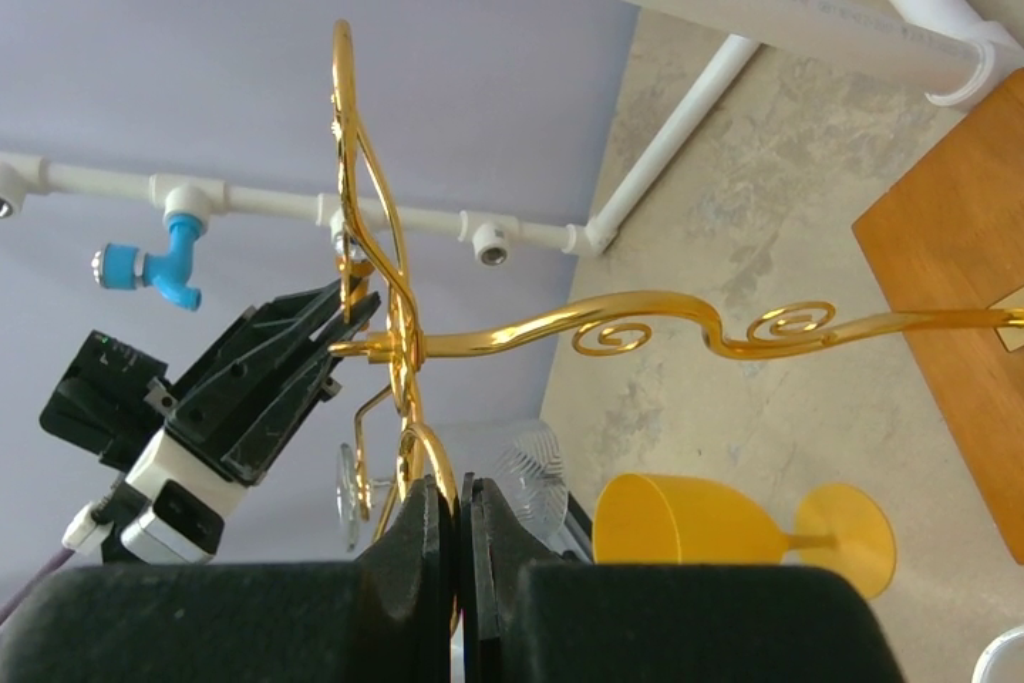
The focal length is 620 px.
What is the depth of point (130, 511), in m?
0.320
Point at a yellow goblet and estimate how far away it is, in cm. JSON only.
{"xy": [677, 520], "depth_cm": 32.5}
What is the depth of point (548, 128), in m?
0.725
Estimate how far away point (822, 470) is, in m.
0.425
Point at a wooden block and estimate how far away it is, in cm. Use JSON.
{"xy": [957, 235], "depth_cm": 33.2}
